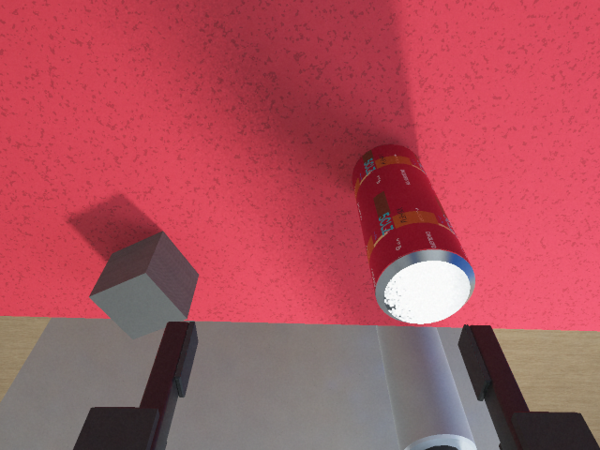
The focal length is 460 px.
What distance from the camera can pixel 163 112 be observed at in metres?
0.323

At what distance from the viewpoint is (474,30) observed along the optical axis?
0.963 ft

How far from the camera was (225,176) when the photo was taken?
1.157 feet

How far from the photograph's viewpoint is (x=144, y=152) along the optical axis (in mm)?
341

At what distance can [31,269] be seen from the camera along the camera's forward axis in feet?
1.326

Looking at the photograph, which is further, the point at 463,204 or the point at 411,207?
the point at 463,204

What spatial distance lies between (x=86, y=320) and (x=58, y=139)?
0.653 m

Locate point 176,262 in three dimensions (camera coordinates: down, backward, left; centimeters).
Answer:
(3.1, -38.2, 10.3)

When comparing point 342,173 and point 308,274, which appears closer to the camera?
point 342,173

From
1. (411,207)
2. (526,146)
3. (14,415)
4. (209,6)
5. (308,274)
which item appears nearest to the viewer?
(411,207)

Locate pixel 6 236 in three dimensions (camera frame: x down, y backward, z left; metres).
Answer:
(0.010, -0.384, 0.247)

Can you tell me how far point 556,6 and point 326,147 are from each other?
0.557ft

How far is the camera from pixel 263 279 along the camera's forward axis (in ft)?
1.353

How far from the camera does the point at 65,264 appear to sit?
0.401m

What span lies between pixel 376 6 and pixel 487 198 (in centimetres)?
17.3

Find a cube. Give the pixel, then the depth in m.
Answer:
(146, 286), 0.344 m

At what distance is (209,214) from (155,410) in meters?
0.262

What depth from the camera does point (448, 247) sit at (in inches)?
9.18

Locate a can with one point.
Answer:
[409, 238]
